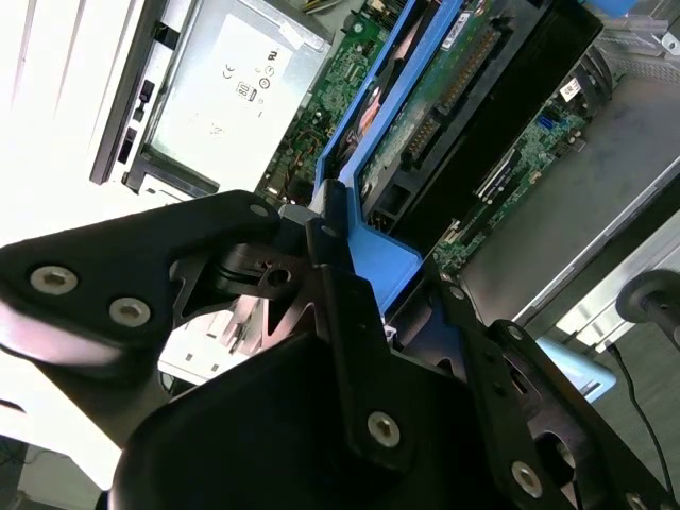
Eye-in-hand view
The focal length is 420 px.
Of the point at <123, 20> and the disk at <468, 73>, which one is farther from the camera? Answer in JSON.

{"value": "point at <123, 20>"}

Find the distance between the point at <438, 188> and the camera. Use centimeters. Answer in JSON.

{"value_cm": 13.0}

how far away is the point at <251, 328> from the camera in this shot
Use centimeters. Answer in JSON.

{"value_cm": 55.6}

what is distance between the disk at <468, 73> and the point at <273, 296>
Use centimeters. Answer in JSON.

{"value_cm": 8.3}

